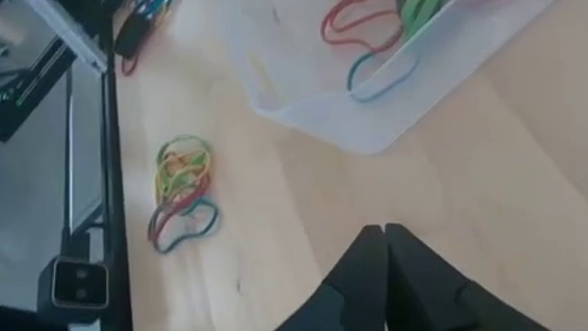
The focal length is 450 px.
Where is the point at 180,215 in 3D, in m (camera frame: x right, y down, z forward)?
(-0.092, 0.042, 0.381)

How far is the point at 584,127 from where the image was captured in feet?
0.63

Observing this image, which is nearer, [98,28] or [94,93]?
[94,93]

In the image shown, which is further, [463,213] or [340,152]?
[340,152]

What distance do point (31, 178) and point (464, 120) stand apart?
3.08m

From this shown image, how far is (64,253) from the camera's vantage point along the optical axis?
1.310 ft

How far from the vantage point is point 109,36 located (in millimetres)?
637

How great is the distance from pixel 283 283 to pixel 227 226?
7.5 cm

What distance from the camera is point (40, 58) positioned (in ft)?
2.37

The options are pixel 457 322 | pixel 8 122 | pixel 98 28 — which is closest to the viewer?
pixel 457 322

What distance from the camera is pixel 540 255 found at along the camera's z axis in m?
0.19

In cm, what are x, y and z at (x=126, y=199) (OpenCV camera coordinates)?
(-16.0, 3.3, 45.2)

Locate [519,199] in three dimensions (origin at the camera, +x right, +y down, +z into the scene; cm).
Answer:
(10.7, 1.6, 20.1)

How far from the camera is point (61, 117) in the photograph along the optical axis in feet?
9.51

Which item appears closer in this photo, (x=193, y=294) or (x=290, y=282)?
(x=290, y=282)

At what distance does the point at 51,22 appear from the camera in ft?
2.01

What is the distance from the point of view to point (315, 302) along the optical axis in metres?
0.07

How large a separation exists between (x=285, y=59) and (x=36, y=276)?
7.917 feet

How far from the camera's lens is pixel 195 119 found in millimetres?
419

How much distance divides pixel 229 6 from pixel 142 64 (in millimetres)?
146

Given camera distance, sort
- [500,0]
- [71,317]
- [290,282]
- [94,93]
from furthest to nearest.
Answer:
[94,93]
[71,317]
[290,282]
[500,0]

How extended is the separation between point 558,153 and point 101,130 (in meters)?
0.48

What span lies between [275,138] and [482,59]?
15.6 cm
